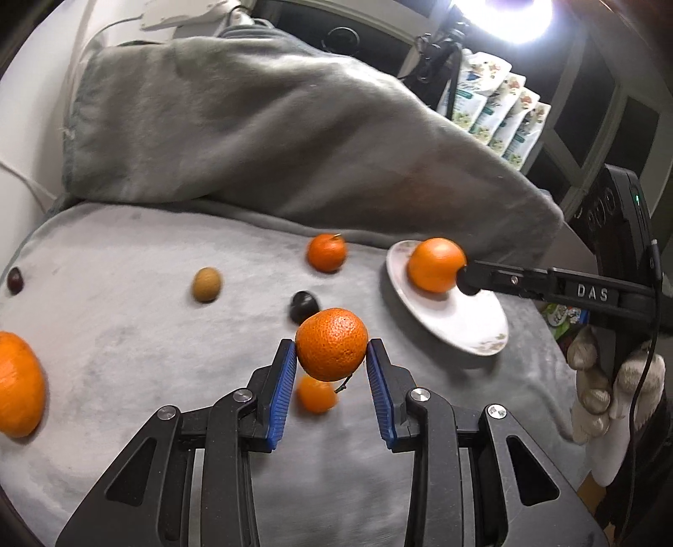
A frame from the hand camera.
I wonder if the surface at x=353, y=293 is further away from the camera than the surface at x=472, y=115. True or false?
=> False.
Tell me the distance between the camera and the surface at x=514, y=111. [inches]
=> 14.7
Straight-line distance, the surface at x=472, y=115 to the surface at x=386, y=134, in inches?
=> 12.0
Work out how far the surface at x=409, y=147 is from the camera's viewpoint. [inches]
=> 10.0
